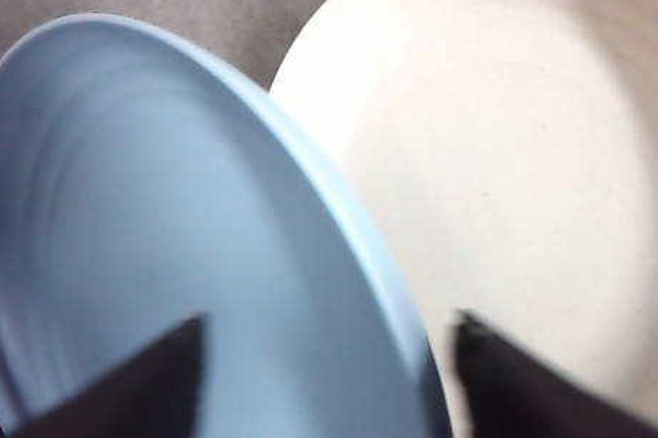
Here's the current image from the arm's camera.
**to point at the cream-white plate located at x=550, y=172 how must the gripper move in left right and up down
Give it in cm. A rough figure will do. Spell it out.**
Right by eight centimetres, up by zero centimetres.

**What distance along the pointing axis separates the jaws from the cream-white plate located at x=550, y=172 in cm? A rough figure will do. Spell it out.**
Ten centimetres.

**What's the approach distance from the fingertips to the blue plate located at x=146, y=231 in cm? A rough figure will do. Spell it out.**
Six centimetres.

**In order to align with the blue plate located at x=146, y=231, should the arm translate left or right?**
Left.

